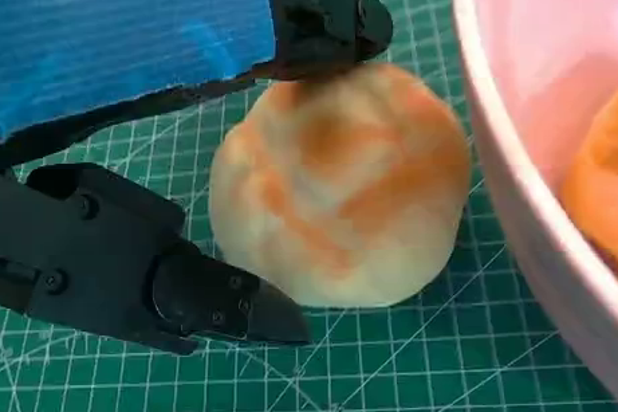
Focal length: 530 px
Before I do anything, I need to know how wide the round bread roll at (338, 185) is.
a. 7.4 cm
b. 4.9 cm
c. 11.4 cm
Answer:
a.
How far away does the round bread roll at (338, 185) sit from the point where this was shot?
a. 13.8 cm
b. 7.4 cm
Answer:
a.
